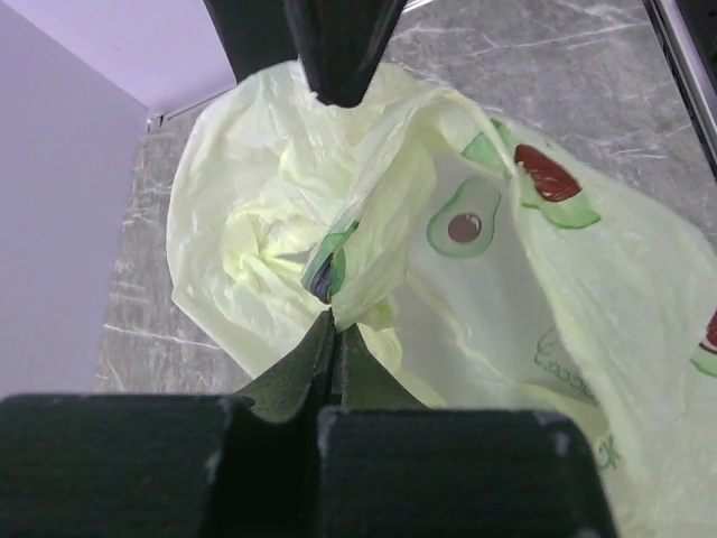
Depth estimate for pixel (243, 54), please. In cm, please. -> 17.8
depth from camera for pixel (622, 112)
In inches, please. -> 15.0
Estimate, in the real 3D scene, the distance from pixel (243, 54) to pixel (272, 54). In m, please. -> 0.012
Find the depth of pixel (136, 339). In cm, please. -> 57.0
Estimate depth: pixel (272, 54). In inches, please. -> 7.2
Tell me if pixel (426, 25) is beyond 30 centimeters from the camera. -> yep
